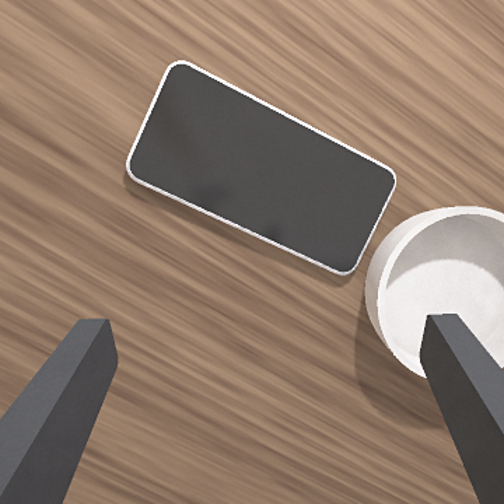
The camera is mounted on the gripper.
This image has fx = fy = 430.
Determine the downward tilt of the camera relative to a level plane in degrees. 80 deg.
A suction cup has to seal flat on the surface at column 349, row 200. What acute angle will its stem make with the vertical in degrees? 0 deg.
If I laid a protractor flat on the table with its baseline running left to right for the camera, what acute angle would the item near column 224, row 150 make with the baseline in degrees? 25 deg.
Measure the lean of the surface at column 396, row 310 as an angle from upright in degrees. 90 deg.
